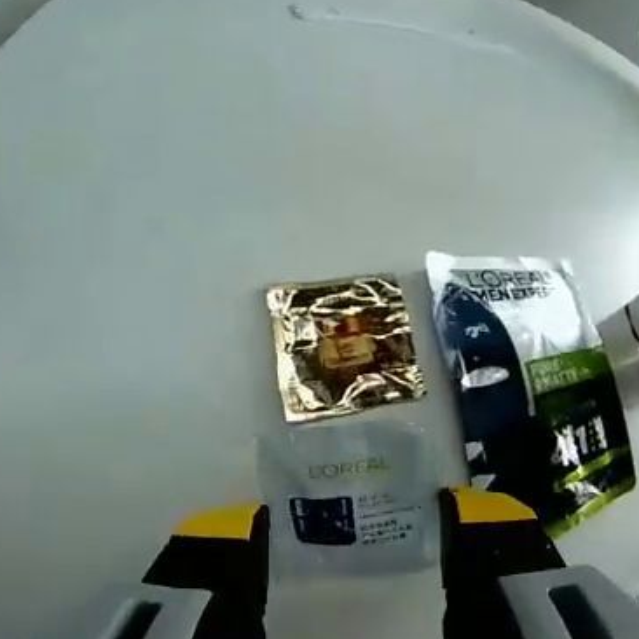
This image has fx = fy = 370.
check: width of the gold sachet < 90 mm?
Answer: Yep.
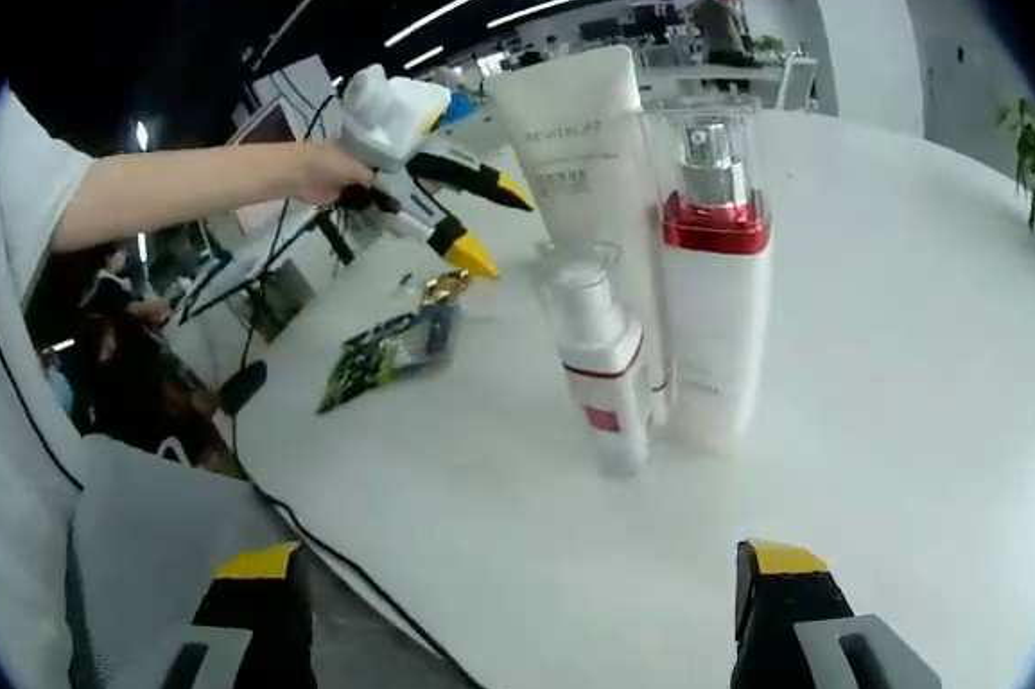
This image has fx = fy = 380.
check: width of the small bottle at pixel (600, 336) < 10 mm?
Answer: Nope.
